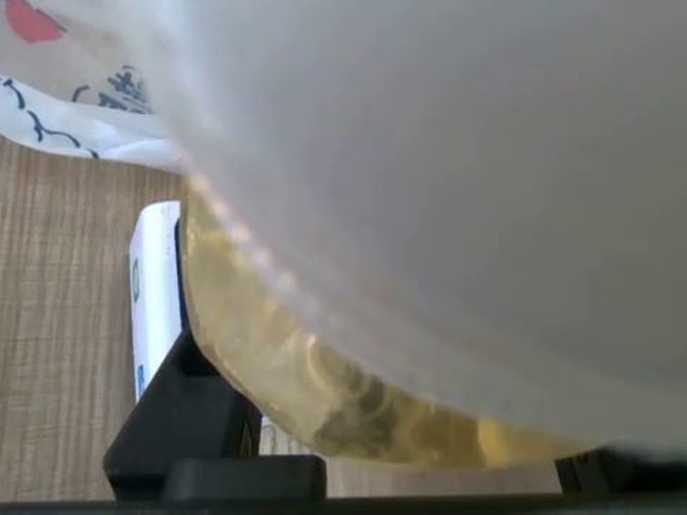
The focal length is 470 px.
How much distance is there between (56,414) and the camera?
0.183 metres

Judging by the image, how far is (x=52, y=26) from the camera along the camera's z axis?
0.226 metres

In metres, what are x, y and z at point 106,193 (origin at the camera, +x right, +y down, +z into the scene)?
(-0.111, -0.030, 0.220)

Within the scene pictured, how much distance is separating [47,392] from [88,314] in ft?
0.111

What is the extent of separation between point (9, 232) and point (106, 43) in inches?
4.26

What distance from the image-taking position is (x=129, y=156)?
0.716 ft

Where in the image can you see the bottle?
(349, 386)

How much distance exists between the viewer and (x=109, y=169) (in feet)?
0.734

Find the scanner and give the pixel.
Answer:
[156, 309]

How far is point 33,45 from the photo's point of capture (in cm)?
21.2

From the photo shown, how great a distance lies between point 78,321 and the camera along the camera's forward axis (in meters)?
0.197

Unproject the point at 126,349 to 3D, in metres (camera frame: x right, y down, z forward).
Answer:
(-0.093, 0.039, 0.201)

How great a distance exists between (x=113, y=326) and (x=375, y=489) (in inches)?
5.53

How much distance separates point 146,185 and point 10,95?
0.064 m

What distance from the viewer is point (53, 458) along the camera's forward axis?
17.7cm

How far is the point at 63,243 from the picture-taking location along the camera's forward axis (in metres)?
0.205
